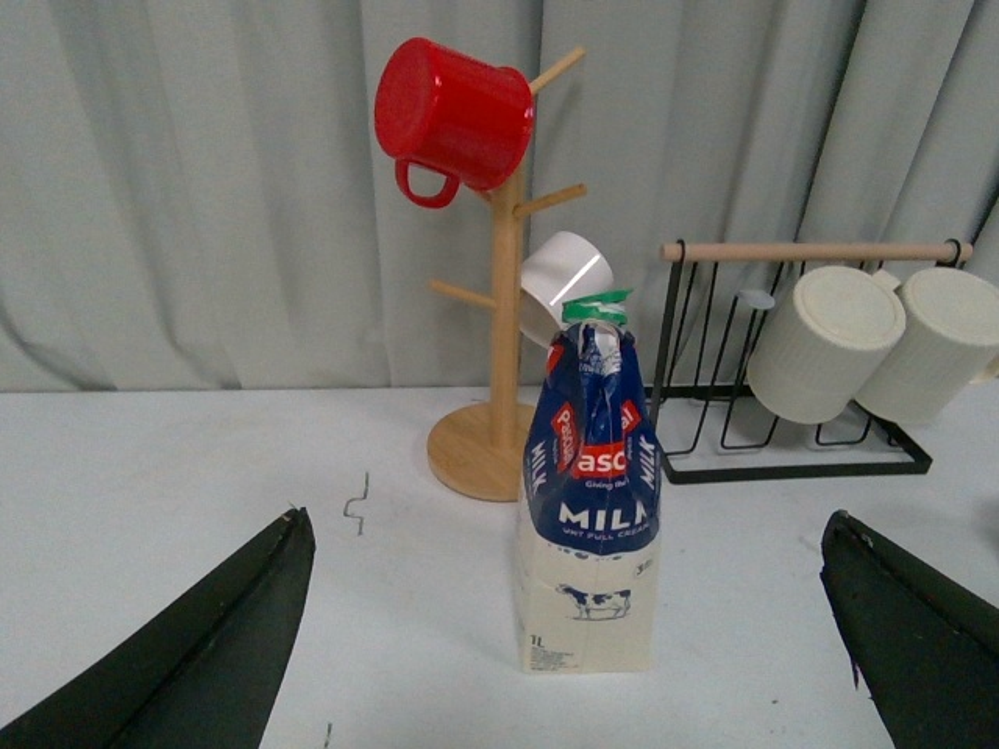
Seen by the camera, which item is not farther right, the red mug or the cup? the red mug
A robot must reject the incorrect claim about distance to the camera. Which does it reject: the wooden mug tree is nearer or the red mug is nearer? the wooden mug tree is nearer
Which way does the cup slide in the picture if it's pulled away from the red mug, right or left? right
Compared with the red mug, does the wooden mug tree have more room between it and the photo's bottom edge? no
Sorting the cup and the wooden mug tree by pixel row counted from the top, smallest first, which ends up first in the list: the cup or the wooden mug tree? the cup
